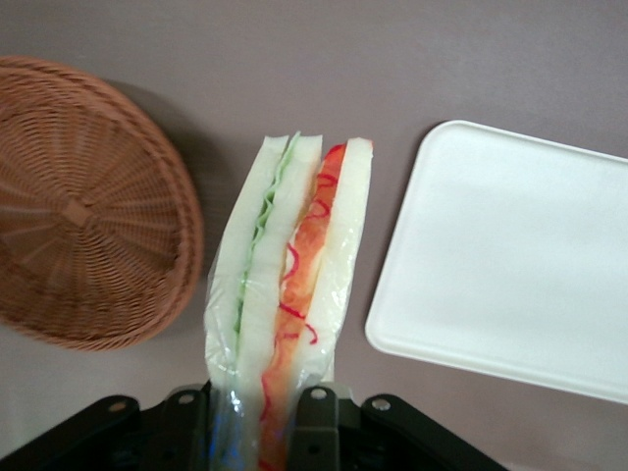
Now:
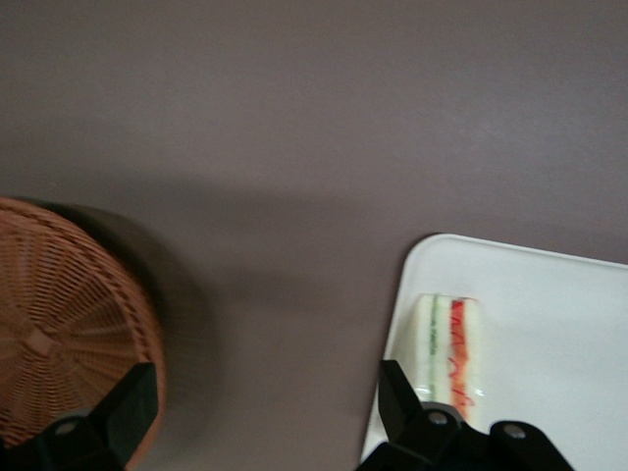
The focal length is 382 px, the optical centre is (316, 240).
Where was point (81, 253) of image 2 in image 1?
[128, 119]
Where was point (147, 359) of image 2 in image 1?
[190, 223]
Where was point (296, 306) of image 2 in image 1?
hidden
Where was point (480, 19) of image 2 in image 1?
out of view
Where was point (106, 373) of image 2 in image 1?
[141, 244]
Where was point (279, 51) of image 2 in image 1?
out of view
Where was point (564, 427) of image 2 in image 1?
[533, 292]
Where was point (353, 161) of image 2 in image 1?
[382, 47]
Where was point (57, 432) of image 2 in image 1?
on the gripper
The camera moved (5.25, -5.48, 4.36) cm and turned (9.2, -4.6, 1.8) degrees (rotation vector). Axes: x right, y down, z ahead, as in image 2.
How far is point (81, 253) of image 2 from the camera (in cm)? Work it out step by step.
In image 1: (128, 119)
Lens distortion: small
Corrected for the turn = (128, 119) rotated by (-9.2, 4.6, -1.8) degrees = (168, 192)
Shift in x = 168 - 81 = 87 px
Pixels from centre = 168 - 316 = -148 px
Depth = (focal length · move right - pixels from centre · move ahead) / shift = (382 · 5.25 - (-148) · 4.36) / 87 = (2005.5 - (-645.28)) / 87 = 2650.78 / 87 = 30.5 cm
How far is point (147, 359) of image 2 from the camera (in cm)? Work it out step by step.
In image 1: (190, 223)
Lens distortion: small
Corrected for the turn = (190, 223) rotated by (-9.2, 4.6, -1.8) degrees = (223, 288)
Shift in x = 223 - 147 = 76 px
Pixels from centre = 223 - 316 = -93 px
Depth = (focal length · move right - pixels from centre · move ahead) / shift = (382 · 5.25 - (-93) · 4.36) / 76 = (2005.5 - (-405.48)) / 76 = 2410.98 / 76 = 31.7 cm
